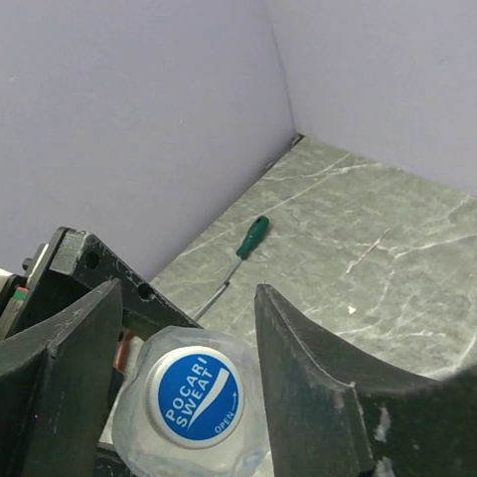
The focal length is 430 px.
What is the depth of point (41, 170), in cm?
63.0
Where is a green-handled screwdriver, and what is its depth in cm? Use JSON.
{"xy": [257, 231], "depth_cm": 76.2}
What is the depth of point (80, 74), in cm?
61.0
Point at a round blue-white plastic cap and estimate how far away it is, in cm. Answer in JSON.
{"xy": [193, 392], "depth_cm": 13.5}
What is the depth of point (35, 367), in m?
0.08
